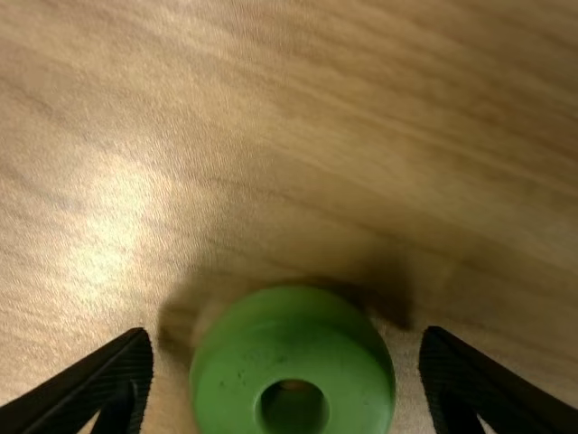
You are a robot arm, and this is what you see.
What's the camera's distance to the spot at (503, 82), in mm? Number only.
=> 88
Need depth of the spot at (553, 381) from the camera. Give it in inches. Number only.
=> 4.1
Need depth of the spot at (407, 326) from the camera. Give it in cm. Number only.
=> 10.0
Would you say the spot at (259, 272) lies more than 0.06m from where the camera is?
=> yes
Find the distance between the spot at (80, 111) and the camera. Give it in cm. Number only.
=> 9.0
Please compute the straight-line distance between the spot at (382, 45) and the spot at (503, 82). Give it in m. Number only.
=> 0.032
